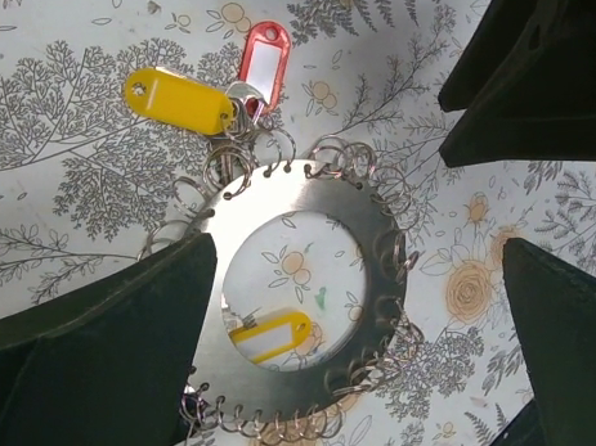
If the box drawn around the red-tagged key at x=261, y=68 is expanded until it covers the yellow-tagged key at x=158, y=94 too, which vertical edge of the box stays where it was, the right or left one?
right
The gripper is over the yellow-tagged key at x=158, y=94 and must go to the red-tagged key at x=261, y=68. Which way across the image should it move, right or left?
right
